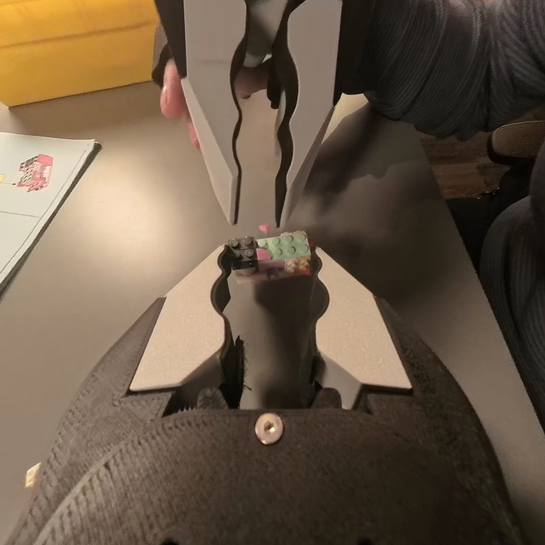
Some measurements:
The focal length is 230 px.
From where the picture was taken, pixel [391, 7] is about 17.0 cm away.
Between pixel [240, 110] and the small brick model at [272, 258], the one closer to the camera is pixel [240, 110].
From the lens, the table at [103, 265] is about 18.0 cm away.
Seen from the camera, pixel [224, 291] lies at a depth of 10.3 cm.
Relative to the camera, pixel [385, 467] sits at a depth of 4.5 cm.
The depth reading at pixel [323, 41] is 10.4 cm.
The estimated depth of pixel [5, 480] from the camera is 12.7 cm.
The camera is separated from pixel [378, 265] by 17.6 cm.
